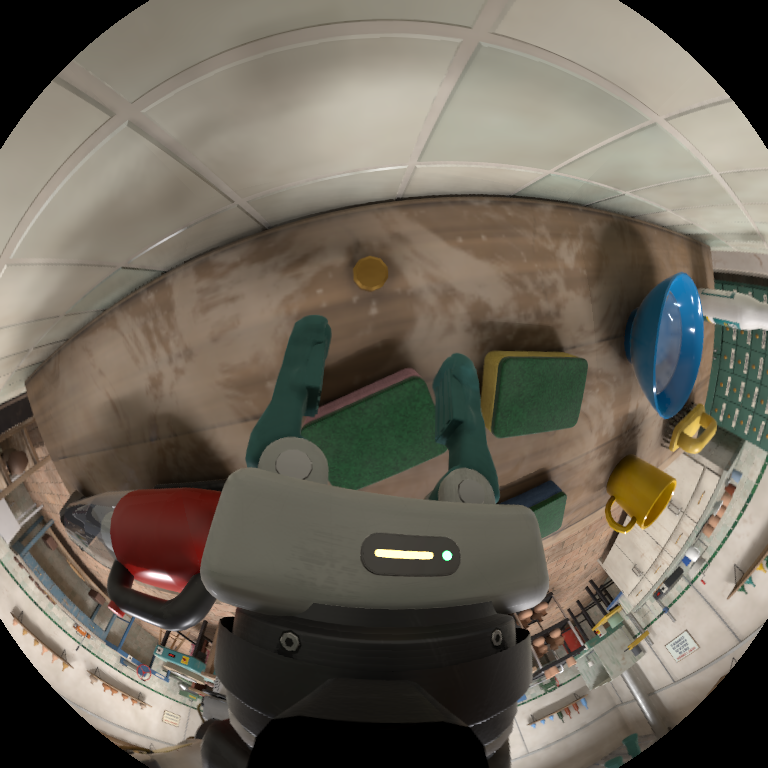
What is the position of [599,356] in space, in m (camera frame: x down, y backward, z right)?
(-0.029, -0.224, 0.229)

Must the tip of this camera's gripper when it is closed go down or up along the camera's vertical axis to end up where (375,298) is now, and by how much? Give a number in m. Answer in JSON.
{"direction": "up", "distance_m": 0.049}

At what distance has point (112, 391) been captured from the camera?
18.2cm

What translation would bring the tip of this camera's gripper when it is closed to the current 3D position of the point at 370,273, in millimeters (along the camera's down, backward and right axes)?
(-59, -44, -10)

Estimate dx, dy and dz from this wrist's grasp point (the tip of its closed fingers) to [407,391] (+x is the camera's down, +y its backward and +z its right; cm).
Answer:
(1.8, -5.6, 1.5)

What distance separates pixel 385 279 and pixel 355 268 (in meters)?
0.021

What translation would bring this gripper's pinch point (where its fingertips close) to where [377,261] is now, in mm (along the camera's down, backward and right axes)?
(-67, -42, -5)

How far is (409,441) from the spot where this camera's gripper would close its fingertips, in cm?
8.7

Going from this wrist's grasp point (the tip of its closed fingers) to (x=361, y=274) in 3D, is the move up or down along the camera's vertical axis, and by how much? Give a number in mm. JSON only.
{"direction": "up", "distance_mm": 58}

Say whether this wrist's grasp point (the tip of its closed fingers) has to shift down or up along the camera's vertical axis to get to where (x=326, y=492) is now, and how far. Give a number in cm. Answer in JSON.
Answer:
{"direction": "down", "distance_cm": 3.3}

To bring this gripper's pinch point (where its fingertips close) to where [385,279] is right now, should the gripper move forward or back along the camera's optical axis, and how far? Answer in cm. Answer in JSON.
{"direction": "forward", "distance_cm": 4.7}

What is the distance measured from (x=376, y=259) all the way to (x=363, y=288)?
0.84 inches

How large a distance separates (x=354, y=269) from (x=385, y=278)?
2.1 centimetres

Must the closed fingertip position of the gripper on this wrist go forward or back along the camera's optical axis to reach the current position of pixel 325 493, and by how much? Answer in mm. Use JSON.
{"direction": "back", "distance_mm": 76}

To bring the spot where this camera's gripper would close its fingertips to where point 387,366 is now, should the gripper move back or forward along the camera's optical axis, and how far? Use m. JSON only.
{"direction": "forward", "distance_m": 0.083}

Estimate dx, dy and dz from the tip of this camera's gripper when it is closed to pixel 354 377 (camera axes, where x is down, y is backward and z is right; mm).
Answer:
(8, -83, -23)

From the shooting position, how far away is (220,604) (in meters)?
1.513

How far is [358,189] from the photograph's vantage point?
146mm

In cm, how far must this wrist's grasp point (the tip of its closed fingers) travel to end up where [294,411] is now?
5.7

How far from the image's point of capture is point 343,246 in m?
0.177
